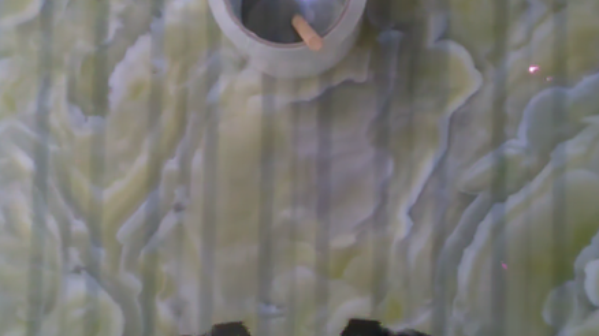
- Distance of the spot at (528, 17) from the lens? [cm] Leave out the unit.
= 42.2
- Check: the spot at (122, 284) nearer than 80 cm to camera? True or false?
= True.
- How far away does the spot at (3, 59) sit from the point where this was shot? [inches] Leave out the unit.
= 17.4
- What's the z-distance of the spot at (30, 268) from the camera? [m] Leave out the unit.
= 0.437
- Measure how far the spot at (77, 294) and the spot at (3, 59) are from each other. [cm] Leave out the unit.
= 17.4
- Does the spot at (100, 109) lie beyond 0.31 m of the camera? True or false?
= True.
